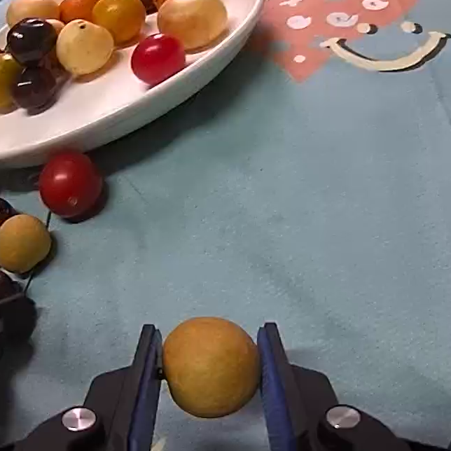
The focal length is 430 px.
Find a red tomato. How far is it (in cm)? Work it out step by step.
Location: (71, 183)
Edges: (56, 213), (85, 155)
Apparent size = √((85 − 56)² + (213 − 155)²) = 65 px
True size ≈ 3.1 cm
Distance = focal length × true size ÷ apparent size = 430 × 3.1 ÷ 65 = 20.5 cm
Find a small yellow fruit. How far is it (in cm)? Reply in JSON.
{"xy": [211, 363], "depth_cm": 10.3}
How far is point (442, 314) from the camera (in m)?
0.129
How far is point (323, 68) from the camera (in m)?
0.229
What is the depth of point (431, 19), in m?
0.231
